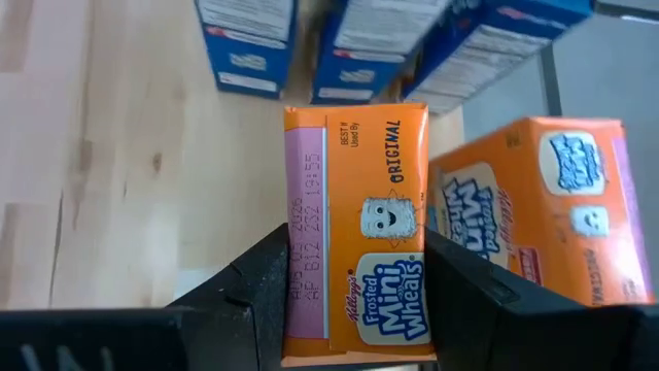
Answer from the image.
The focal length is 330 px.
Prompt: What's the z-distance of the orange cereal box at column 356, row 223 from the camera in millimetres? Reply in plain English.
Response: Looking through the camera, the orange cereal box at column 356, row 223 is about 86 millimetres away.

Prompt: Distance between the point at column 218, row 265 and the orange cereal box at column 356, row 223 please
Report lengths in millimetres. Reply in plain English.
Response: Straight-line distance, the point at column 218, row 265 to the orange cereal box at column 356, row 223: 142 millimetres.

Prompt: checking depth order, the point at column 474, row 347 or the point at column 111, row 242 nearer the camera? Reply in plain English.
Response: When the point at column 474, row 347 and the point at column 111, row 242 are compared by distance to the camera, the closer is the point at column 474, row 347.

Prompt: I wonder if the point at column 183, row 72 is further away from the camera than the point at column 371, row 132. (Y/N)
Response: Y

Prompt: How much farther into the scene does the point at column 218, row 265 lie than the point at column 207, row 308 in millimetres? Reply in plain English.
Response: In this image, the point at column 218, row 265 is behind the point at column 207, row 308 by roughly 143 millimetres.

